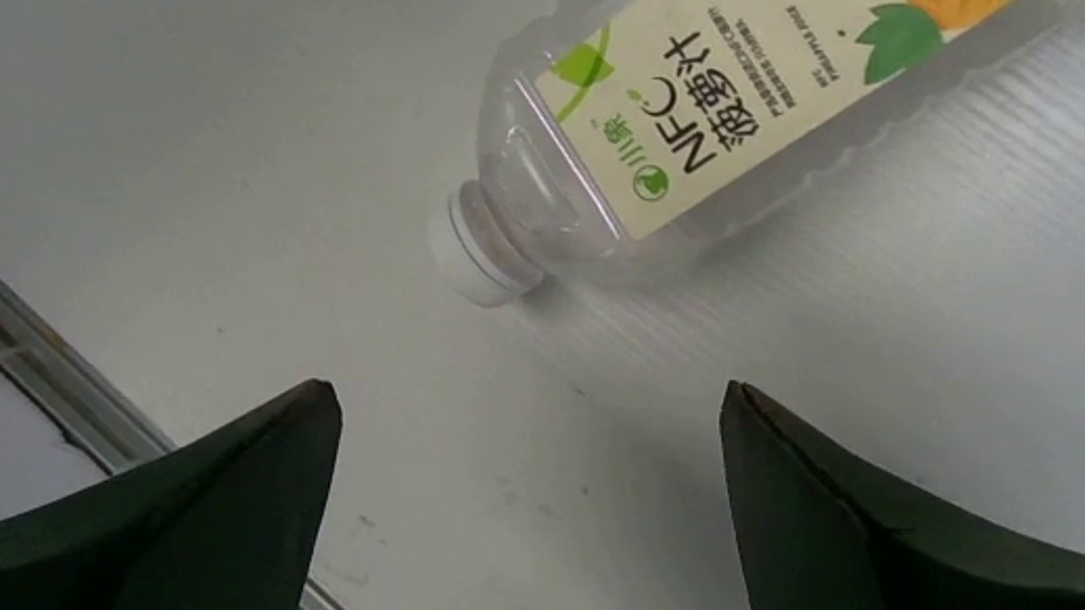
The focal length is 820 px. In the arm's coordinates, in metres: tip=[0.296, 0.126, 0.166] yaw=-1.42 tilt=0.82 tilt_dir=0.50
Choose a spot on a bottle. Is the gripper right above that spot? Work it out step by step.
Bottle: at (766, 26)
Spot straight below the gripper: (696, 304)
Gap right in the picture ≈ 0.032 m
Gap up in the picture ≈ 0.077 m
Picture right, in the arm's axes = (cos(yaw), sin(yaw)) = (cos(-1.42), sin(-1.42)) = (0.150, -0.989)
Picture up, in the arm's axes = (-sin(yaw), cos(yaw)) = (0.989, 0.150)
Move = gap right · picture right + gap up · picture up = 0.032 · (0.150, -0.989) + 0.077 · (0.989, 0.150) = (0.081, -0.020) m
New position = tip + move = (0.296, 0.126) + (0.081, -0.020) = (0.377, 0.106) m
Length of the move = √(0.081² + (-0.020)²) = 0.083 m
Lined up (within 0.02 m)? 0.083 ≥ 0.02, so no
